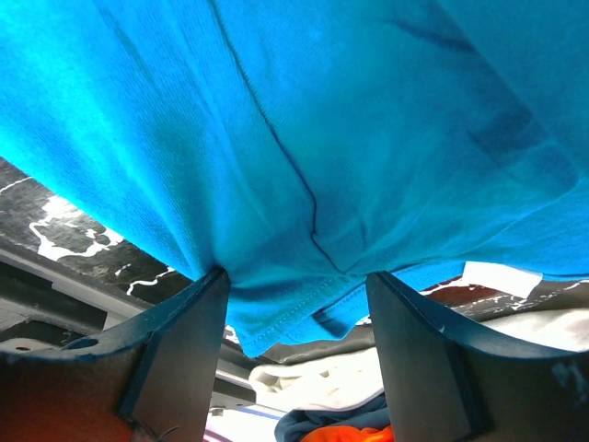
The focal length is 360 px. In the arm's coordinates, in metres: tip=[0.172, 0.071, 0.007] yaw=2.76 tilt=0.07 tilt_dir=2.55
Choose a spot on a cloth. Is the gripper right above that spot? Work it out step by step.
Cloth: at (340, 382)
Where the gripper would land: (293, 271)
Offset right in the picture ≈ 0.031 m
Offset up in the picture ≈ -0.139 m
Picture right, in the arm's axes = (cos(yaw), sin(yaw)) = (cos(2.76), sin(2.76)) = (-0.928, 0.372)
Picture up, in the arm's axes = (-sin(yaw), cos(yaw)) = (-0.372, -0.928)
Move = offset right × picture right + offset up × picture up = 0.031 × (-0.928, 0.372) + (-0.139) × (-0.372, -0.928) = (0.023, 0.141) m
New position = tip + move = (0.172, 0.071) + (0.023, 0.141) = (0.195, 0.212) m
Distance to move = √(0.023² + 0.141²) = 0.143 m
Lined up (within 0.02 m)? 0.143 ≥ 0.02, so no
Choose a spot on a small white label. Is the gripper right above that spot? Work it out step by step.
Small white label: at (498, 276)
Where the gripper would land: (293, 271)
Offset right in the picture ≈ 0.090 m
Offset up in the picture ≈ -0.009 m
Picture right, in the arm's axes = (cos(yaw), sin(yaw)) = (cos(2.76), sin(2.76)) = (-0.928, 0.372)
Picture up, in the arm's axes = (-sin(yaw), cos(yaw)) = (-0.372, -0.928)
Move = offset right × picture right + offset up × picture up = 0.090 × (-0.928, 0.372) + (-0.009) × (-0.372, -0.928) = (-0.080, 0.042) m
New position = tip + move = (0.172, 0.071) + (-0.080, 0.042) = (0.092, 0.113) m
Distance to move = √((-0.080)² + 0.042²) = 0.090 m
Lined up (within 0.02 m)? 0.090 ≥ 0.02, so no
